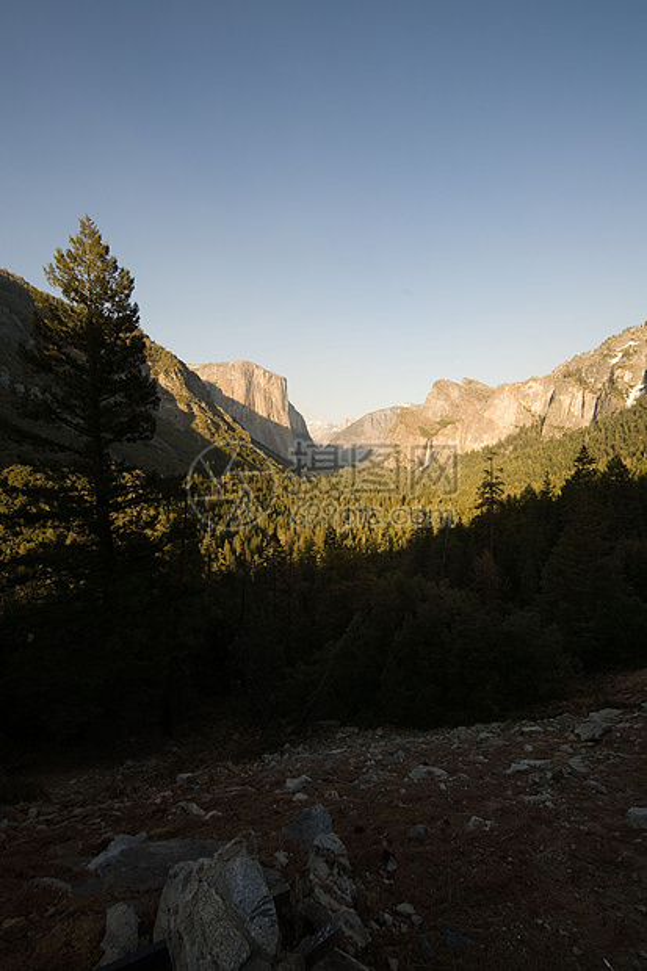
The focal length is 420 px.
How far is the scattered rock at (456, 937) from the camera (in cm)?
330.1
